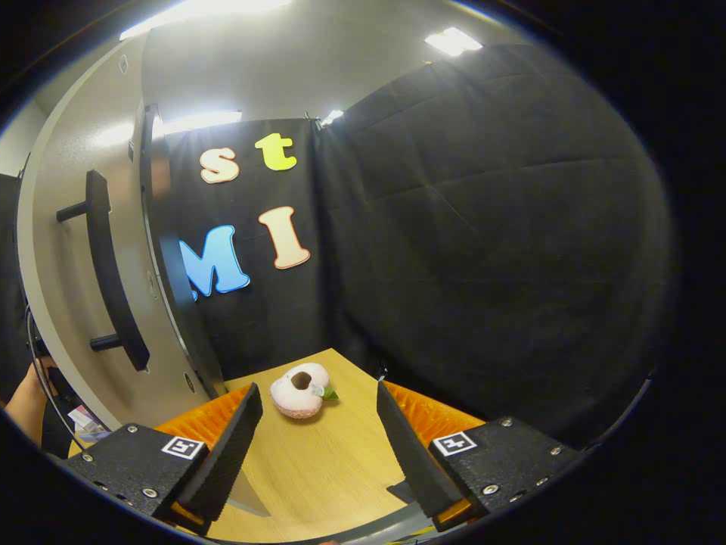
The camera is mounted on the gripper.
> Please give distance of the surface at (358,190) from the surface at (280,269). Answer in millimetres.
That's roughly 507 mm.
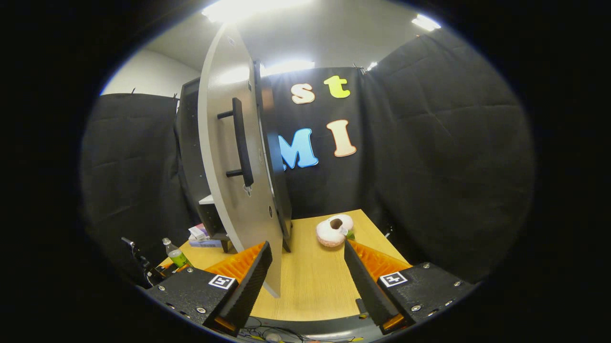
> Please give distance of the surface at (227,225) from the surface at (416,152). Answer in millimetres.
That's roughly 882 mm.
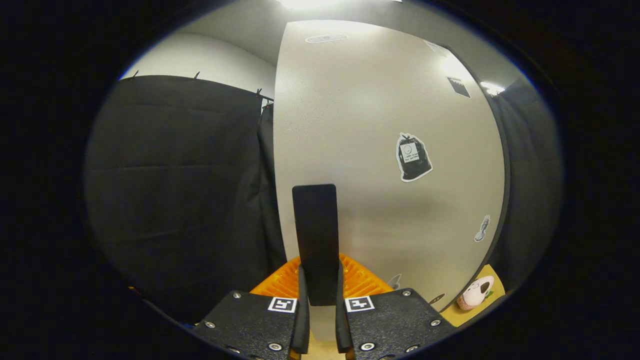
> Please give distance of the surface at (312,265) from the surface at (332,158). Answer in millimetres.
That's roughly 130 mm.
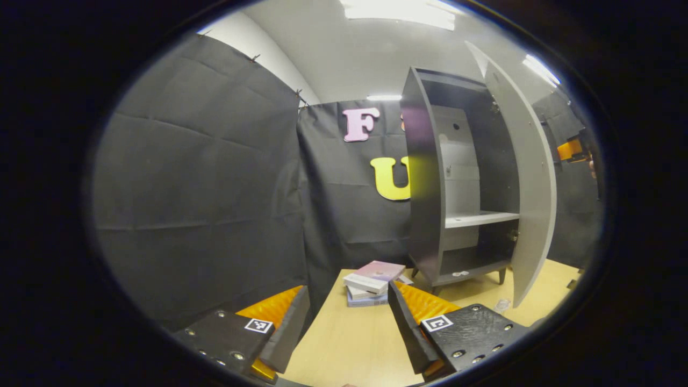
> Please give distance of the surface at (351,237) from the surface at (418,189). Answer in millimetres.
That's roughly 563 mm.
